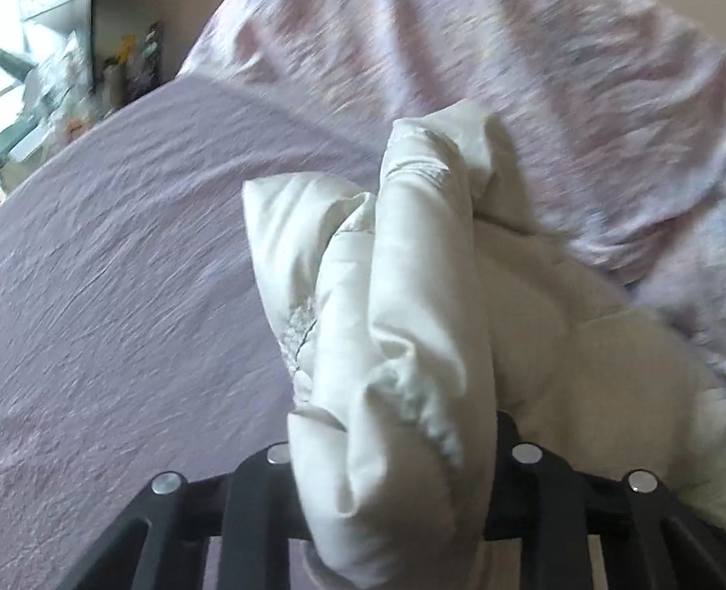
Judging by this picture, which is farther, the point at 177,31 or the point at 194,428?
the point at 177,31

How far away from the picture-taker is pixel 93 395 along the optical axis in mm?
180

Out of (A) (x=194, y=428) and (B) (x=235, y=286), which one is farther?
(B) (x=235, y=286)

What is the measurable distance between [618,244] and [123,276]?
0.45m

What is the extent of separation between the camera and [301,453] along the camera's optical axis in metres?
0.07

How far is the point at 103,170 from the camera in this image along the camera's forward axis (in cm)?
25.5

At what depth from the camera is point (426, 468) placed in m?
0.07

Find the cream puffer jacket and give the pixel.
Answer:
(409, 330)

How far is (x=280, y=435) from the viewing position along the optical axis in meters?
0.21

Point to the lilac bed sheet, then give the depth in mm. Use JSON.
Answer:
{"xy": [90, 284], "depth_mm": 211}

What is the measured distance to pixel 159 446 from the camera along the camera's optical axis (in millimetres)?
181

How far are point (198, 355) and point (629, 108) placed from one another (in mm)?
418

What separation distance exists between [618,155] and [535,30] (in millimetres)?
146

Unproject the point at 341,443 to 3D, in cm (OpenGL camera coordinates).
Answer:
(-0.5, -2.9, -7.2)

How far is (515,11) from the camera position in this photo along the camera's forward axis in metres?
0.25

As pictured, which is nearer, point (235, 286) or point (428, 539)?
point (428, 539)

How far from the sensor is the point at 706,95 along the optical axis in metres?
0.24

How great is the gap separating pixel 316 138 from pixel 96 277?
0.23m

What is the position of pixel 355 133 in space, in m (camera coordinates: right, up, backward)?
(-0.010, 0.157, -0.356)
